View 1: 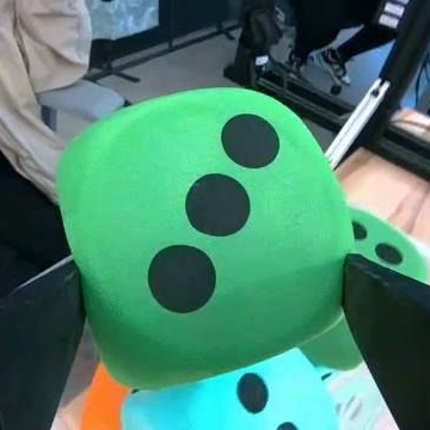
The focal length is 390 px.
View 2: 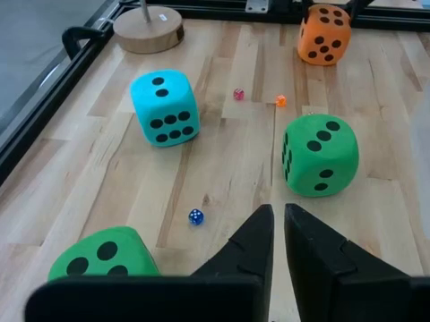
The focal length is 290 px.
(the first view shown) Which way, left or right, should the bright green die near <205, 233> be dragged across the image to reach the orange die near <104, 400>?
left
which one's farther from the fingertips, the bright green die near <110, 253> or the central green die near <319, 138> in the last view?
the central green die
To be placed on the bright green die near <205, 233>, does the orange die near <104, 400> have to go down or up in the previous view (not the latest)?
up
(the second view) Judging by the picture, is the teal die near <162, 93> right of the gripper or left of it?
left
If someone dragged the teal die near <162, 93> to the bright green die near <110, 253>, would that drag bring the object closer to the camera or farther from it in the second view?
closer
